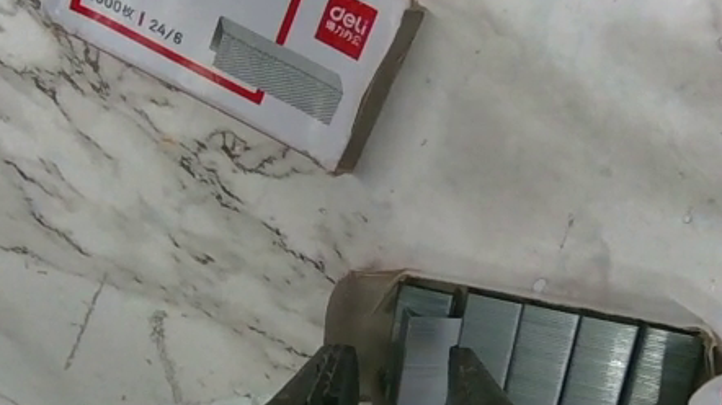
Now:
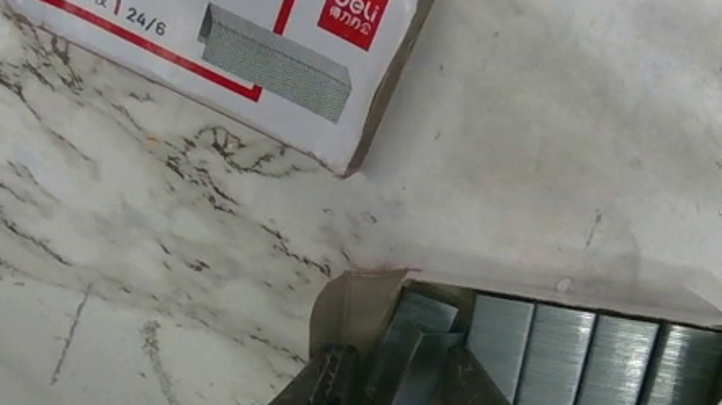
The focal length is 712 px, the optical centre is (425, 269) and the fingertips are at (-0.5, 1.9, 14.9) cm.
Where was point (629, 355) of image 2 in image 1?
[611, 356]
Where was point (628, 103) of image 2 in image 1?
[597, 116]
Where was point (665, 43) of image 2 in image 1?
[631, 62]
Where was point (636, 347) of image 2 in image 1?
[617, 348]
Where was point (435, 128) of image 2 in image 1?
[422, 135]
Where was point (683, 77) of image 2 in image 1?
[648, 93]
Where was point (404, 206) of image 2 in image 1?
[392, 207]
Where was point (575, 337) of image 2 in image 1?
[560, 336]
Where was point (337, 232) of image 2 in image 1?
[331, 231]
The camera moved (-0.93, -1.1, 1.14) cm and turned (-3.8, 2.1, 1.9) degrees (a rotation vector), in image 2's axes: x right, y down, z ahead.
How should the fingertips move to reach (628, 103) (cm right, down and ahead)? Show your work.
In image 1: (597, 116)
Lens distortion: small
Without the rotation = (597, 116) rotated by (3.8, -2.1, -1.9) degrees = (566, 62)
Disparity in x = 566 - 628 = -62 px
Pixels from centre = 566 - 425 = 141 px
Depth = (focal length · move right - pixels from centre · move ahead) / disparity = (712 · (-0.93) - 141 · 1.14) / (-62) = (-662.16 - 160.74) / (-62) = -822.9 / (-62) = 13.3 cm
Right of the camera = (x - centre x) · depth / focal length = (628 - 425) · 13.3 / 712 = 3.8 cm
Down from the camera = (y - centre y) · depth / focal length = (103 - 269) · 13.3 / 712 = -3.1 cm
Offset = (right, down, depth) - fingertips = (3.8, -3.1, 13.3) - (-0.5, 1.9, 14.9) = (4.3, -5.0, -1.6) cm
Would closing now pinch that exact spot? no
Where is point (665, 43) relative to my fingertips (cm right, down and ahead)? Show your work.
In image 1: (631, 62)
Lens distortion: small
Without the rotation = (631, 62) rotated by (3.8, -2.1, -1.9) degrees = (599, 6)
Disparity in x = 599 - 665 = -66 px
Pixels from centre = 599 - 425 = 174 px
Depth = (focal length · move right - pixels from centre · move ahead) / disparity = (712 · (-0.93) - 174 · 1.14) / (-66) = (-662.16 - 198.36) / (-66) = -860.52 / (-66) = 13.0 cm
Right of the camera = (x - centre x) · depth / focal length = (665 - 425) · 13.0 / 712 = 4.4 cm
Down from the camera = (y - centre y) · depth / focal length = (43 - 269) · 13.0 / 712 = -4.1 cm
Offset = (right, down, depth) - fingertips = (4.4, -4.1, 13.0) - (-0.5, 1.9, 14.9) = (4.9, -6.0, -1.9) cm
Would closing now pinch that exact spot? no
